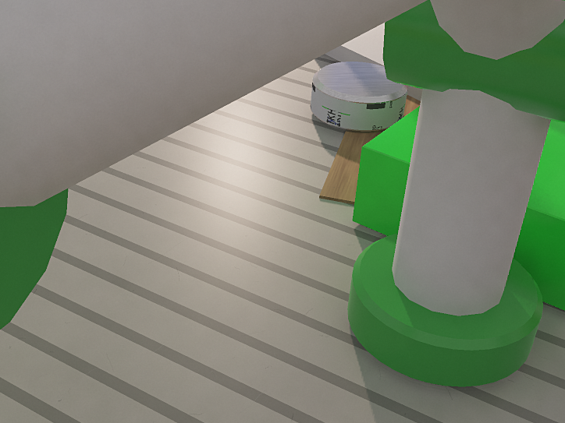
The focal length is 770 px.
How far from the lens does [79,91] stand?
7.83 inches

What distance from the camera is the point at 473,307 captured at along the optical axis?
423mm

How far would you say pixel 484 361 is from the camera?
0.414m

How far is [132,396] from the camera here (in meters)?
0.408

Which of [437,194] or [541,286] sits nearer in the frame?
[437,194]

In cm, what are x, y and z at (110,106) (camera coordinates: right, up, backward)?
(-4.6, 2.8, -20.4)

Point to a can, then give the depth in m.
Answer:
(357, 97), 0.654 m

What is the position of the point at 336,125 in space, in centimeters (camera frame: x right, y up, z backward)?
(4.7, 7.5, -67.1)

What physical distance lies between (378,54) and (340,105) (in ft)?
0.489

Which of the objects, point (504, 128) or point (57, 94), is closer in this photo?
point (57, 94)

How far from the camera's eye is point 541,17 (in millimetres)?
303

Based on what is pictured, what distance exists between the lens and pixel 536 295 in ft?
1.456

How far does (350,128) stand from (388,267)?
0.770 ft

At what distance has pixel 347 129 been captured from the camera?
669mm

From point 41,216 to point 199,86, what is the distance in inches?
2.44

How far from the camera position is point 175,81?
0.209 m

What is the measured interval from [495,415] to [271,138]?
0.327 metres

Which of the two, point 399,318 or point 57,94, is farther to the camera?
point 399,318
